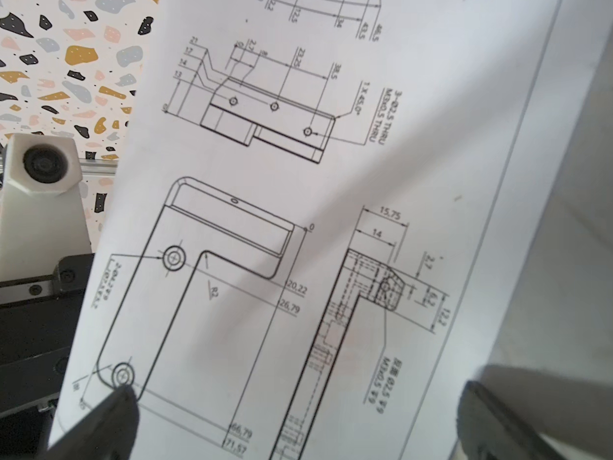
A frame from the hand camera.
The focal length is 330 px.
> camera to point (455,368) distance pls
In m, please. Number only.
0.102
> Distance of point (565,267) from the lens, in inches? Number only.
3.0
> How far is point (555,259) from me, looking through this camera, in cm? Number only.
7.9
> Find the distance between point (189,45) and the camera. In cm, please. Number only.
12.5
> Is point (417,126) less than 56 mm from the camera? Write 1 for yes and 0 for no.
0
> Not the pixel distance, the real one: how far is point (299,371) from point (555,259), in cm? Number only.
8.1
